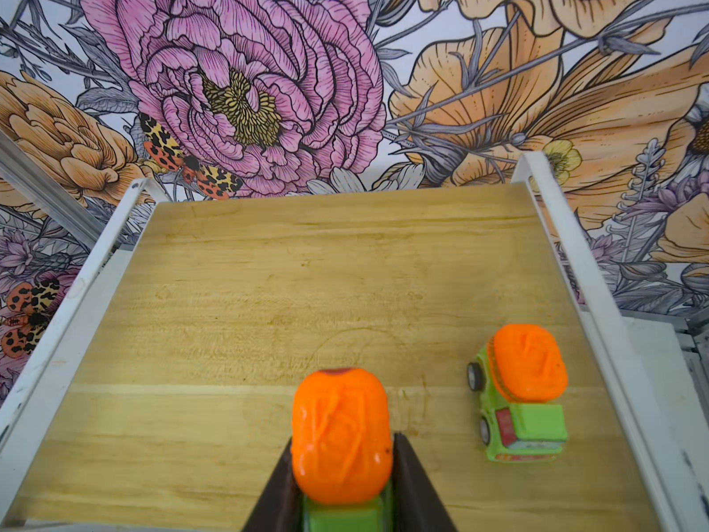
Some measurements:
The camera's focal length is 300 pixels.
Prompt: Which sits closer to the camera, the green truck at (342, 415) or point (637, 151), in this frame? Reply in plain English.
Response: Of the green truck at (342, 415) and point (637, 151), the one in front from the camera's view is the green truck at (342, 415).

Prompt: How far is point (96, 397) from where the picture was taken in inches? Reply in plain English.
Response: In this image, the depth of point (96, 397) is roughly 6.4 inches.

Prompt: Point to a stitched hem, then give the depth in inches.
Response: No stitched hem in view, so I can't say.

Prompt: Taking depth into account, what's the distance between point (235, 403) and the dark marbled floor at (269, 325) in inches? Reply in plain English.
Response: I'd need a view that shows the dark marbled floor, and this one doesn't.

Prompt: What distance is there between point (294, 68) and point (462, 306) in inches? Reply in plain English.
Response: The 3D distance between point (294, 68) and point (462, 306) comes to 11.9 inches.

